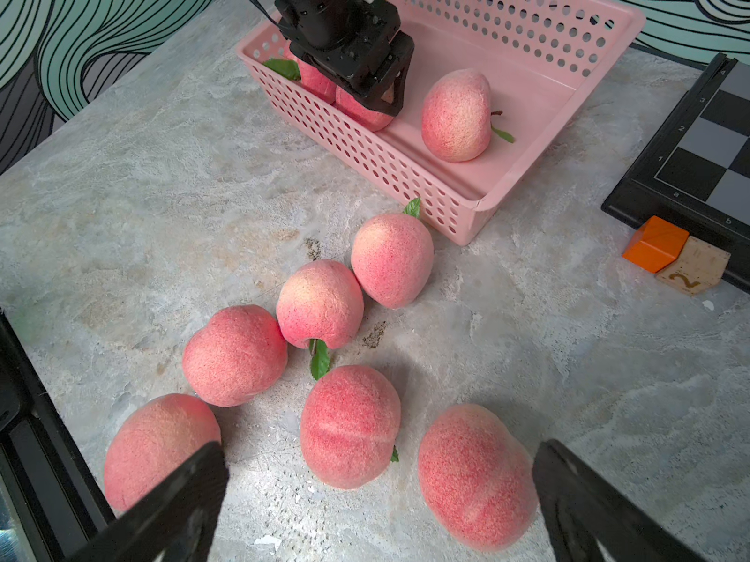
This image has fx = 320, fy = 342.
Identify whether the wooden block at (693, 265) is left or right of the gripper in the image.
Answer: right
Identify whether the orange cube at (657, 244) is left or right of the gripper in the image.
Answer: right
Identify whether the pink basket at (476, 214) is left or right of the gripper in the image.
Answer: right
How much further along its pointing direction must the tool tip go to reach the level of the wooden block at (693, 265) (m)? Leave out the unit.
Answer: 0.170
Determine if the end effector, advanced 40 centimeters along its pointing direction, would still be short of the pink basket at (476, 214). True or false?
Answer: False.
